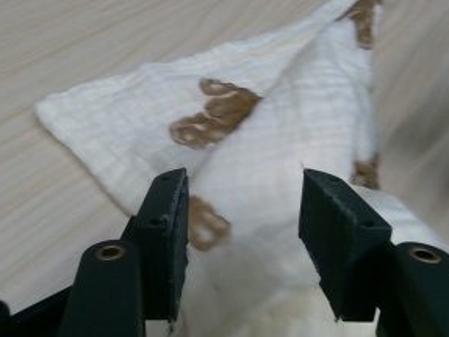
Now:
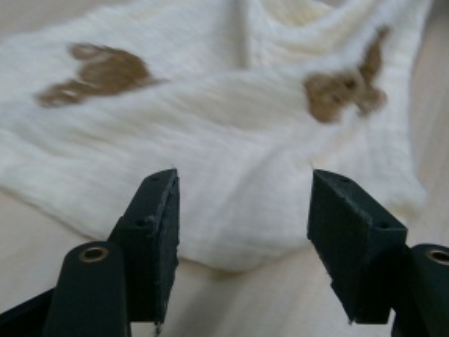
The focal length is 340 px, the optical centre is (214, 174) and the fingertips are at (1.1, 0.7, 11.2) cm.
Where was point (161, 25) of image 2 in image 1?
[280, 66]
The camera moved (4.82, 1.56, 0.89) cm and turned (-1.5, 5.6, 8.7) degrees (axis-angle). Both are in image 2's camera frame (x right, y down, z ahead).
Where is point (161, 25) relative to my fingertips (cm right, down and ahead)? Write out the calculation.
In image 1: (280, 66)
Lens distortion: small
Without the rotation = (280, 66) rotated by (1.5, -5.6, -8.7) degrees = (229, 51)
Disparity in x = 229 - 161 = 68 px
Pixels from centre = 229 - 214 = 15 px
Depth = (focal length * move right - pixels from centre * move ahead) / disparity = (340 * 4.82 - 15 * 0.89) / 68 = (1638.8 - 13.35) / 68 = 1625.45 / 68 = 23.9 cm
Right of the camera = (x - centre x) * depth / focal length = (161 - 214) * 23.9 / 340 = -3.7 cm
Down from the camera = (y - centre y) * depth / focal length = (25 - 174) * 23.9 / 340 = -10.5 cm
Offset = (right, down, depth) - fingertips = (-3.7, -10.5, 23.9) - (1.1, 0.7, 11.2) = (-4.8, -11.2, 12.7) cm
Would the fingertips close on that exact spot? no
